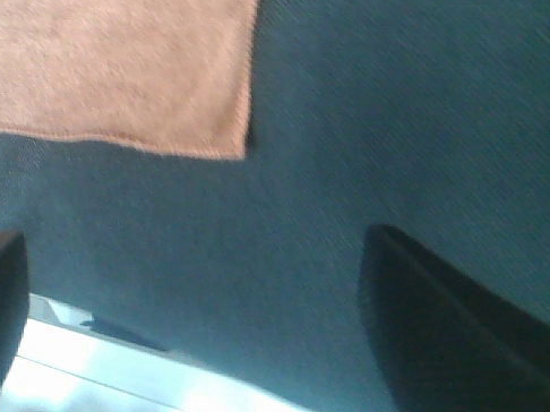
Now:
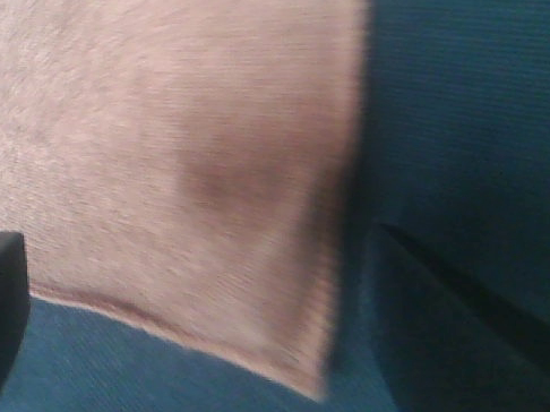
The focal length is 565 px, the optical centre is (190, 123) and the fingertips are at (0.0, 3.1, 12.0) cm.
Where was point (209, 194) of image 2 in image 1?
[173, 50]
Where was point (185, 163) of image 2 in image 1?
[157, 32]
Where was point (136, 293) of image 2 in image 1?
[126, 126]
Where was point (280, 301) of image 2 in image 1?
[219, 108]
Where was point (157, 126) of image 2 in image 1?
[138, 10]
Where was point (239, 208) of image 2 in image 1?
[192, 56]
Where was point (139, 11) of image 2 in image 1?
out of view
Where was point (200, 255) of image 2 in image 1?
[168, 93]
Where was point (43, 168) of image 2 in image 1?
[57, 52]
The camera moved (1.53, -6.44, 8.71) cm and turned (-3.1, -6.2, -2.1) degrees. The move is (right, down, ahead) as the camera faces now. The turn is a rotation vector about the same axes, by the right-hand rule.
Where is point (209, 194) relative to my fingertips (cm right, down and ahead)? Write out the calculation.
Same point in image 1: (173, 50)
Lens distortion: small
Without the rotation = (173, 50) rotated by (3.1, 6.2, 2.1) degrees = (238, 19)
Parallax in y = 19 - 194 = -175 px
Pixels from centre = 19 - 123 = -104 px
Depth = (focal length * move down - pixels from centre * move ahead) / parallax = (565 * (-6.44) - (-104) * 8.71) / (-175) = (-3638.6 - (-905.84)) / (-175) = -2732.76 / (-175) = 15.6 cm
Right of the camera = (x - centre x) * depth / focal length = (209 - 190) * 15.6 / 565 = 0.5 cm
Down from the camera = (y - centre y) * depth / focal length = (194 - 123) * 15.6 / 565 = 2.0 cm
Offset = (right, down, depth) - fingertips = (0.5, 2.0, 15.6) - (0.0, 3.1, 12.0) = (0.5, -1.1, 3.6) cm
Between the fingers? no
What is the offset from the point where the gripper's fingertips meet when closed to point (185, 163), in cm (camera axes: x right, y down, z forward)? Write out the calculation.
Same point in image 1: (157, 32)
Lens distortion: small
Without the rotation = (157, 32) rotated by (3.1, 6.2, 2.1) degrees = (222, 0)
Parallax in y = 0 - 163 = -163 px
Pixels from centre = 0 - 123 = -123 px
Depth = (focal length * move down - pixels from centre * move ahead) / parallax = (565 * (-6.44) - (-123) * 8.71) / (-163) = (-3638.6 - (-1071.33)) / (-163) = -2567.27 / (-163) = 15.8 cm
Right of the camera = (x - centre x) * depth / focal length = (185 - 190) * 15.8 / 565 = -0.1 cm
Down from the camera = (y - centre y) * depth / focal length = (163 - 123) * 15.8 / 565 = 1.1 cm
Offset = (right, down, depth) - fingertips = (-0.1, 1.1, 15.8) - (0.0, 3.1, 12.0) = (-0.1, -2.0, 3.8) cm
Between the fingers? no
